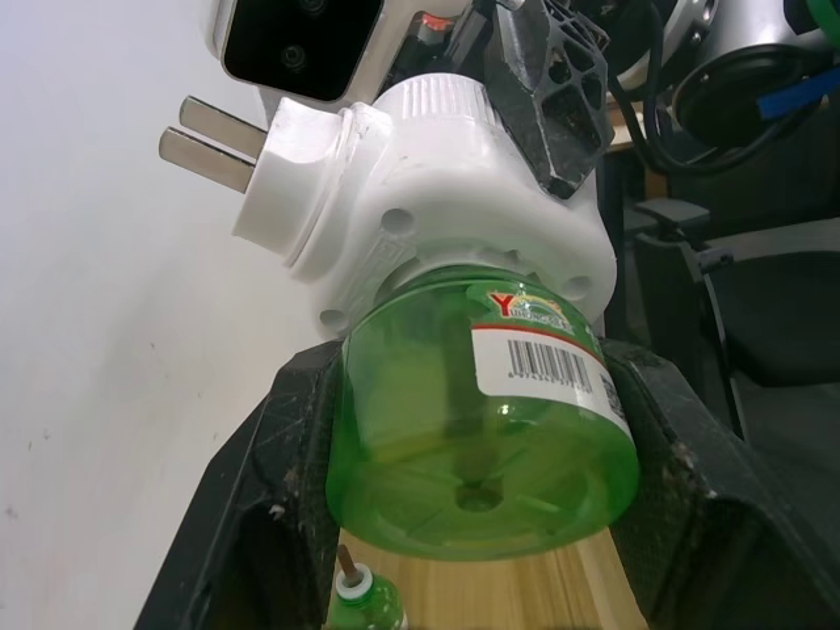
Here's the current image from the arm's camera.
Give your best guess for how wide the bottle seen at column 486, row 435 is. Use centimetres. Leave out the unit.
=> 3.9
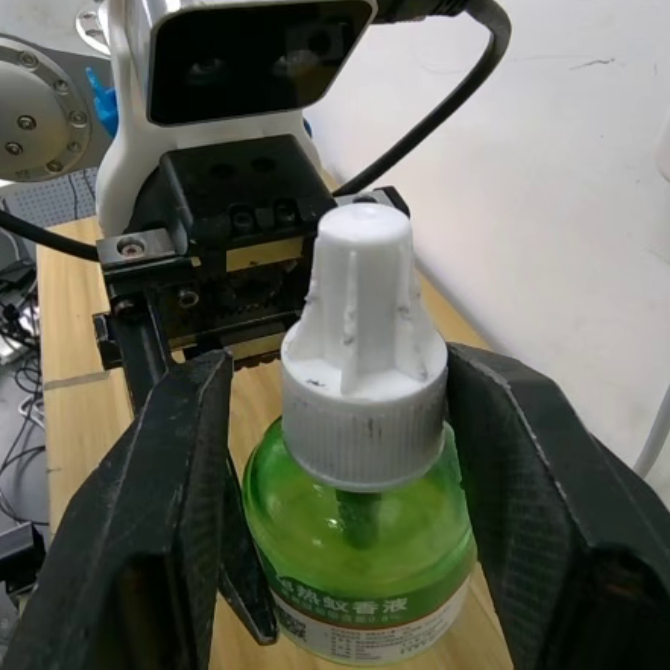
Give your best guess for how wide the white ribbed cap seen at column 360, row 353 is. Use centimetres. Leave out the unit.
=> 2.6
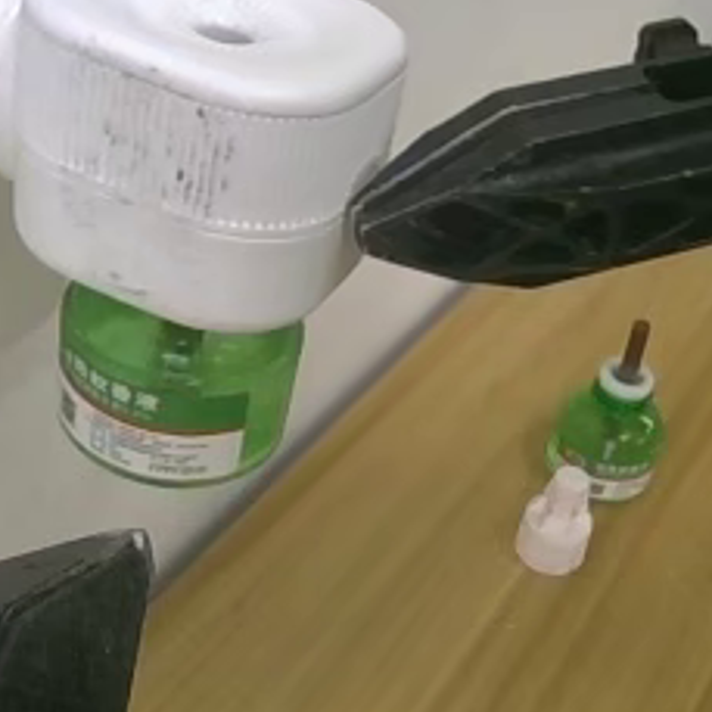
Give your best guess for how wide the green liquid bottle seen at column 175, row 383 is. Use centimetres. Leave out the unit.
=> 4.1
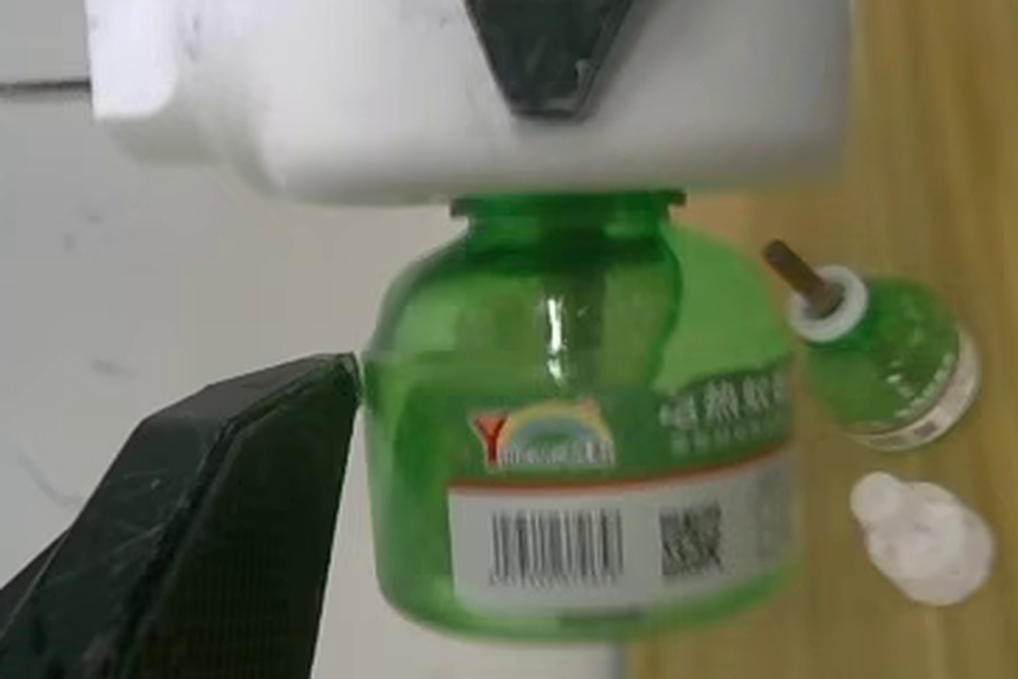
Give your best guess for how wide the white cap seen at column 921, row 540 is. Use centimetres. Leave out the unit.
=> 2.8
